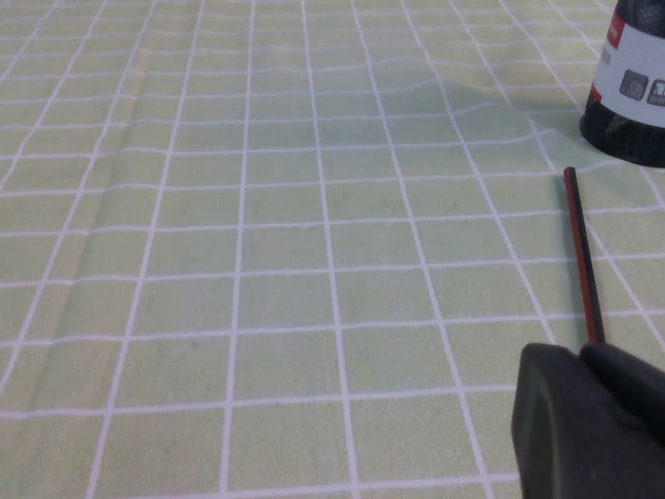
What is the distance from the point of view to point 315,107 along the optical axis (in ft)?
1.513

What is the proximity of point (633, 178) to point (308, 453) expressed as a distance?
0.878 ft

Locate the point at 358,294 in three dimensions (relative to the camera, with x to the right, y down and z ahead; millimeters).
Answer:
(16, 18, 314)

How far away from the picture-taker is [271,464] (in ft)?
0.803

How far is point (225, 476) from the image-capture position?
0.241 meters

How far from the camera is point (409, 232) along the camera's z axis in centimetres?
35.0

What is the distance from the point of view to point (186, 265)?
0.332m

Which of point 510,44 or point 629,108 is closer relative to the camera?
point 629,108

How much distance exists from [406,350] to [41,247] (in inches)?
8.13

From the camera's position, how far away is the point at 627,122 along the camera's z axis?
0.388 metres

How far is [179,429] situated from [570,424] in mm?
202

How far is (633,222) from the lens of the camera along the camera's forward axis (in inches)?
13.86

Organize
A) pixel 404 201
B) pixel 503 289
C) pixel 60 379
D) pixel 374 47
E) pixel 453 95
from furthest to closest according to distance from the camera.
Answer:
pixel 374 47, pixel 453 95, pixel 404 201, pixel 503 289, pixel 60 379

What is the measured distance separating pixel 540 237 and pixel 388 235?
8.3cm

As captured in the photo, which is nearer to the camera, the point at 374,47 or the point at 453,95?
the point at 453,95

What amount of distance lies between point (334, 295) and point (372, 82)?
0.780 feet

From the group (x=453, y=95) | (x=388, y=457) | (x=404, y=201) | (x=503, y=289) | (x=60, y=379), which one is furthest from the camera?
(x=453, y=95)

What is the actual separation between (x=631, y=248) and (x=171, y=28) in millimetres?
439

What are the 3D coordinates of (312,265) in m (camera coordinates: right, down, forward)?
(-0.007, 0.004, 0.330)

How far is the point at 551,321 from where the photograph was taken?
0.976 ft

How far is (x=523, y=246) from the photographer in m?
0.339

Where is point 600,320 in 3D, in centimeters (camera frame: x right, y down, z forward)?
(12.6, 2.9, 29.2)

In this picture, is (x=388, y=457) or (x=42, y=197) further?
(x=42, y=197)
